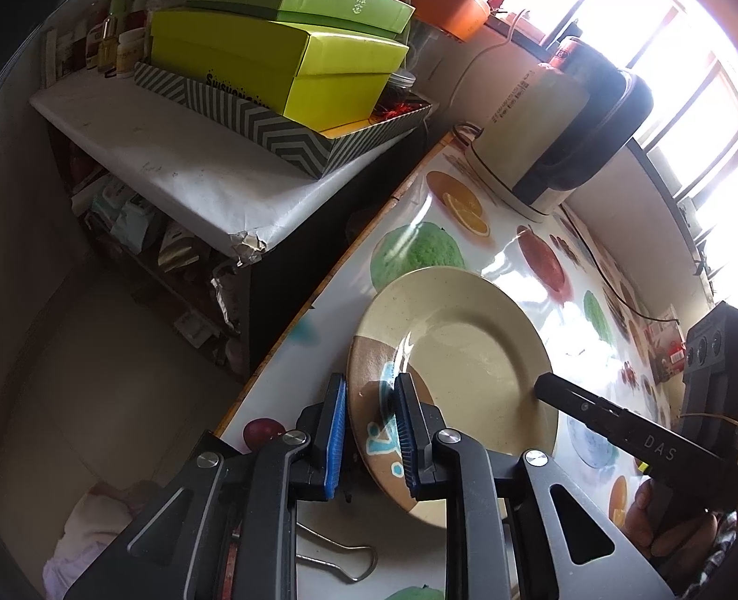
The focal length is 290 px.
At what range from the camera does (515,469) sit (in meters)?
0.06

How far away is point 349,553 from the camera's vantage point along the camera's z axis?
9.1 cm

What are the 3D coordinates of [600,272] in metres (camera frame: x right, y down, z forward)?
(0.396, -0.050, 0.371)

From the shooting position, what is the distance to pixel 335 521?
9.8 centimetres

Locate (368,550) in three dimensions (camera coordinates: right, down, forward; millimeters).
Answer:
(0, 114, 94)

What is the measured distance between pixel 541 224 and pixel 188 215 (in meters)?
0.39

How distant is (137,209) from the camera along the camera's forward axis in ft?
1.08

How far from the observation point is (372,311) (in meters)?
0.13

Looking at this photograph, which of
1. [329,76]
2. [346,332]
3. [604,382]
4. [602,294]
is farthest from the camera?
[602,294]

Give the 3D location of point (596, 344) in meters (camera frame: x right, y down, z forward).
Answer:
(0.262, 0.049, 0.250)

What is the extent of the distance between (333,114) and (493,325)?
0.22 meters

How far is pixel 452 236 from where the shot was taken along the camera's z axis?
0.22 meters

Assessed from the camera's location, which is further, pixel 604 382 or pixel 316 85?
pixel 604 382

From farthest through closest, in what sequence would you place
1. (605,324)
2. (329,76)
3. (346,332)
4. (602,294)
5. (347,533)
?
(602,294)
(605,324)
(329,76)
(346,332)
(347,533)

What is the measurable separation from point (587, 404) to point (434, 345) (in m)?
0.10

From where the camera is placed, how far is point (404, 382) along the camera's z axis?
0.11 metres

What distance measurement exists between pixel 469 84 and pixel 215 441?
0.57 m

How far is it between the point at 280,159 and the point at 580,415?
0.878 ft

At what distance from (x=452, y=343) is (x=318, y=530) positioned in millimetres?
117

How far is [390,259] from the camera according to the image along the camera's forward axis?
0.585 feet

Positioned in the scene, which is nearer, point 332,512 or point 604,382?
point 332,512

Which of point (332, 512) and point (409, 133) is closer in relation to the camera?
point (332, 512)

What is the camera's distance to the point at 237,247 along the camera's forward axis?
14.9 centimetres
